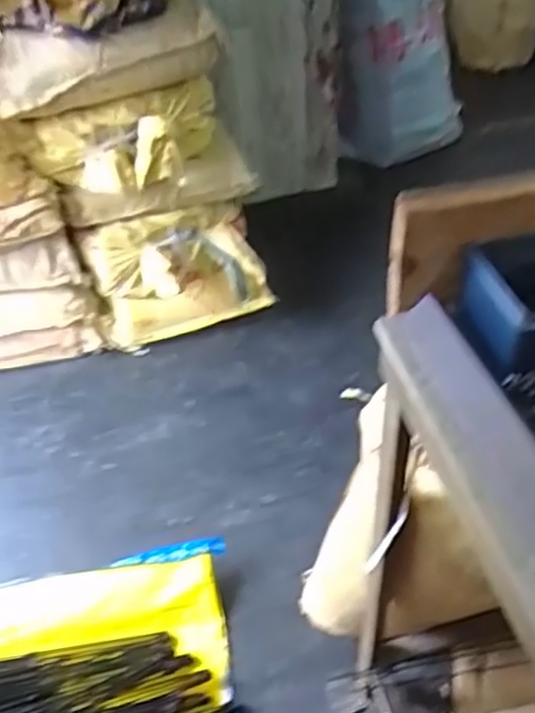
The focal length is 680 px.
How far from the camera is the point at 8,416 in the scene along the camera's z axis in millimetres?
1678

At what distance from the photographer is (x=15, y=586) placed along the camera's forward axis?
126.1 cm

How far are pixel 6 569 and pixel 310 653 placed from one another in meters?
0.605

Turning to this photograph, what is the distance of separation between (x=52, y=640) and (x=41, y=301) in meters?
0.783

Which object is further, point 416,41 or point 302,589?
point 416,41

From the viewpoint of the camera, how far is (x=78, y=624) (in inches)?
47.05

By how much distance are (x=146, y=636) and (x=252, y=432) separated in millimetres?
515

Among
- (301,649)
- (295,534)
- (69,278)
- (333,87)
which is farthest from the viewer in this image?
(333,87)

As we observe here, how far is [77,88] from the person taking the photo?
1.386 m

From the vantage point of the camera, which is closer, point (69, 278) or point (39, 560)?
point (39, 560)

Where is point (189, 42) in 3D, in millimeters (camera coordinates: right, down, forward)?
(-139, -586, 1360)

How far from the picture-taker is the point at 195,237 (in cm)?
164.1

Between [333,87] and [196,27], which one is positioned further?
[333,87]

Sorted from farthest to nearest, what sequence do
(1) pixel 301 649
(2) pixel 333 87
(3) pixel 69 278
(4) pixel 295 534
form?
1. (2) pixel 333 87
2. (3) pixel 69 278
3. (4) pixel 295 534
4. (1) pixel 301 649

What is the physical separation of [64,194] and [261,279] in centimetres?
46.3

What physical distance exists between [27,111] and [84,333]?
0.516 meters

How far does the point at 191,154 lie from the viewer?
1.638 metres

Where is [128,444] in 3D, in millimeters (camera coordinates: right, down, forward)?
(-300, 200, 1521)

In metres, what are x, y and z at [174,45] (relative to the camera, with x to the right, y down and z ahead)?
(-0.170, -0.589, 1.382)

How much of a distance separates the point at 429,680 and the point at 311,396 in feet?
2.559

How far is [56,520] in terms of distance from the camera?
1.396 m

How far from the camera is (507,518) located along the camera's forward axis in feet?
1.284

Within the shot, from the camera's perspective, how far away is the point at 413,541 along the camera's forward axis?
724 mm
